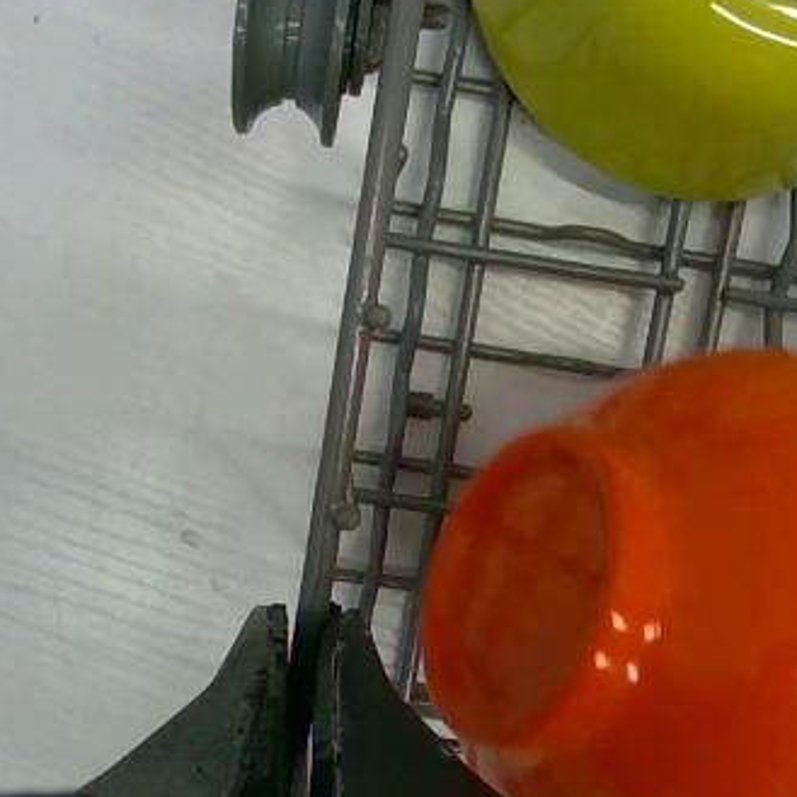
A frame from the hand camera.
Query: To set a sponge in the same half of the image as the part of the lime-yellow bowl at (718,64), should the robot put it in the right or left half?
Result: Right.
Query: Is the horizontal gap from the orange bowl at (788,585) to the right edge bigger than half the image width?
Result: No.
